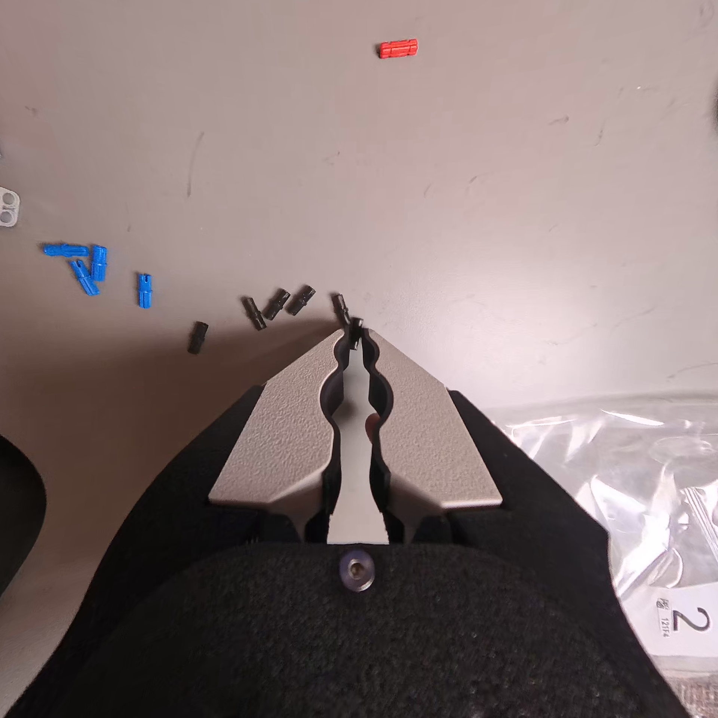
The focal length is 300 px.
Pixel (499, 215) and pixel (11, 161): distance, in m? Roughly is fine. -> 0.22 m
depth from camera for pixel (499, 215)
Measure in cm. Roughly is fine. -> 15 cm
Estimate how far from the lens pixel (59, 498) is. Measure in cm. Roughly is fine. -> 17 cm
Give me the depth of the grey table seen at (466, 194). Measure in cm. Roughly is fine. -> 14 cm
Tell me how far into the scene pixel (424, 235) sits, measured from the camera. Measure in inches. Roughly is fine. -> 6 in
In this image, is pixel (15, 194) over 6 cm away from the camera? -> yes
